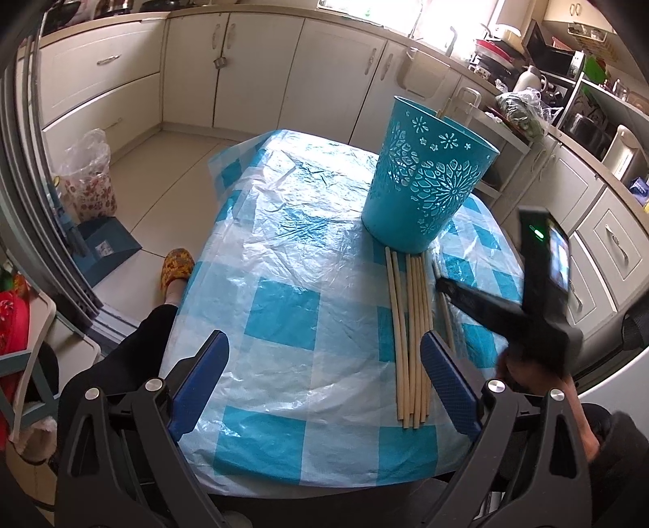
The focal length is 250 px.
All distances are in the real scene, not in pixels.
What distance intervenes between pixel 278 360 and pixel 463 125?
1049mm

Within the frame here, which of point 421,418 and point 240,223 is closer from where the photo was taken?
point 421,418

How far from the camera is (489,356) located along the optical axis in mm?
225

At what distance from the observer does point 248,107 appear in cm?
102.3

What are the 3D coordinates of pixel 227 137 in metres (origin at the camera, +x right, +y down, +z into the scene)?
(-0.518, -0.681, 1.161)

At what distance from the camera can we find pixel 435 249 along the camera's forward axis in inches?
12.61

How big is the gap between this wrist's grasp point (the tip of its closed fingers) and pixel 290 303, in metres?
0.080

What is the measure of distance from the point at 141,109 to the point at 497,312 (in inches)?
59.91

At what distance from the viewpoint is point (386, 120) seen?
1.020m

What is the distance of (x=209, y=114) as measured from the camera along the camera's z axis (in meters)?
1.052

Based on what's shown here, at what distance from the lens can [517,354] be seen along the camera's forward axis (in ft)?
0.469

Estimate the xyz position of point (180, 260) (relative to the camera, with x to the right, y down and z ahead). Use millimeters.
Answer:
(-387, -8, 602)

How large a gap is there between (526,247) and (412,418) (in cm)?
15.9

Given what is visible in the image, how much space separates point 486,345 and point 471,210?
320mm

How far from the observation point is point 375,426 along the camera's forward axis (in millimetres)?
154

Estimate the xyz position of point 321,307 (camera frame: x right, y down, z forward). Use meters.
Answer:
(-0.001, 0.037, 0.212)

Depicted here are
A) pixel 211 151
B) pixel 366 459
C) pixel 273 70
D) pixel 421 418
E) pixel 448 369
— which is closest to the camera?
pixel 448 369

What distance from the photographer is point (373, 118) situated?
3.359 feet

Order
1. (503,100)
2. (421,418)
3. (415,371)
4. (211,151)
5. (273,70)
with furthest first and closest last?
(211,151)
(273,70)
(503,100)
(415,371)
(421,418)

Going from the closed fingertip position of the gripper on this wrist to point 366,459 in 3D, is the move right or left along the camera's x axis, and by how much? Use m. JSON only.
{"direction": "right", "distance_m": 0.031}

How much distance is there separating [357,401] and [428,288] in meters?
0.159

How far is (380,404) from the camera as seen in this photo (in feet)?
0.550

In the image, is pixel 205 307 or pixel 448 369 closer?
pixel 448 369

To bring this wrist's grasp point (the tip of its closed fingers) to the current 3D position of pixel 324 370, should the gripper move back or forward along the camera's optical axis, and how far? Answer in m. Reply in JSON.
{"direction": "forward", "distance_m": 0.045}

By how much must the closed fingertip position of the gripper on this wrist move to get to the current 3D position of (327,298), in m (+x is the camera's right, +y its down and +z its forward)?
(0.005, -0.004, 0.090)

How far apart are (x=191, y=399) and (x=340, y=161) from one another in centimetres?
40.7

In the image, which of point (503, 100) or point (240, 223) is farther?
point (503, 100)
